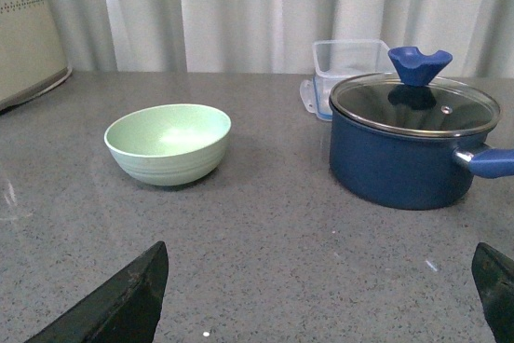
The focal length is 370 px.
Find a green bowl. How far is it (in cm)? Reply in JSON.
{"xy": [165, 144], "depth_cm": 45.7}
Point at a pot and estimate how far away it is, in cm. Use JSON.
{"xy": [409, 149], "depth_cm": 32.8}
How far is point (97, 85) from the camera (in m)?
0.70
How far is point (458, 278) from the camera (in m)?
0.29
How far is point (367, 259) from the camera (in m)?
0.31
